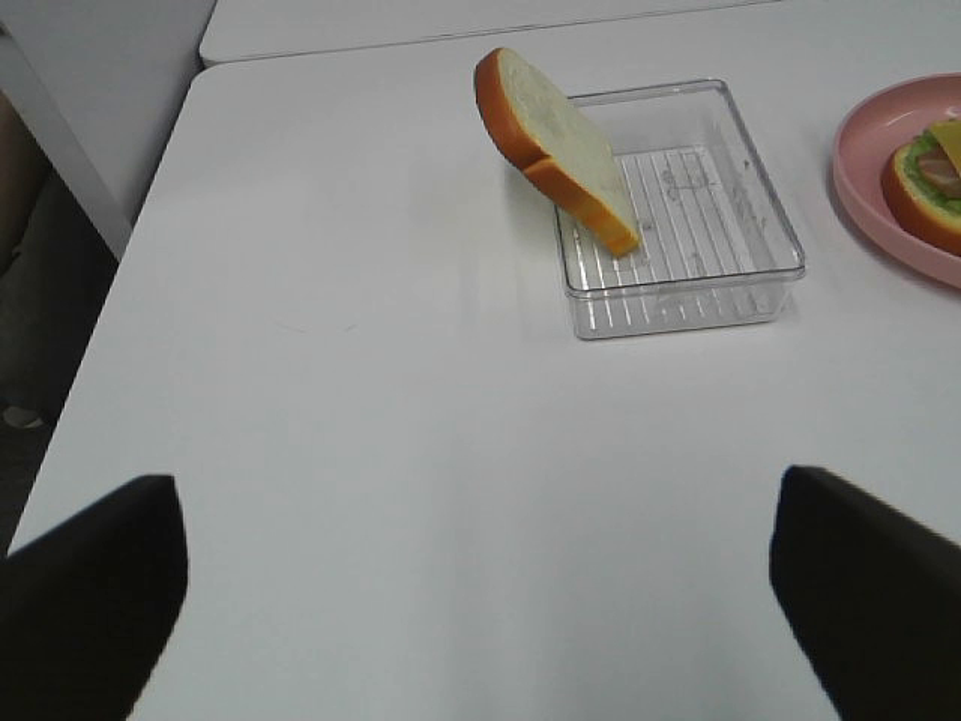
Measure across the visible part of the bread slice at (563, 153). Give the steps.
Physical size ~ 14.2 cm
Opposite edges: (476, 69), (637, 225)
Size in the image = sqrt((637 - 476)**2 + (225 - 69)**2) = 224 px
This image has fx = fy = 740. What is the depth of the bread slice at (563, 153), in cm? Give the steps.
Distance = focal length * physical size / size in the image = 740 * 14.2 / 224 = 46.9 cm
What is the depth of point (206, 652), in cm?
35.2
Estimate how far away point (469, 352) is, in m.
0.451
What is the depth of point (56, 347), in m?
0.764
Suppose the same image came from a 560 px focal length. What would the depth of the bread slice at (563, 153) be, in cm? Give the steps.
Distance = focal length * physical size / size in the image = 560 * 14.2 / 224 = 35.5 cm
